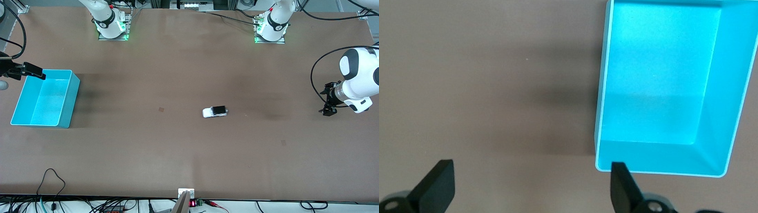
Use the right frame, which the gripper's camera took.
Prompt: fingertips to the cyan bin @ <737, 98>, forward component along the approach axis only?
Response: 286 mm

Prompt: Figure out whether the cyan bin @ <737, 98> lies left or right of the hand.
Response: right

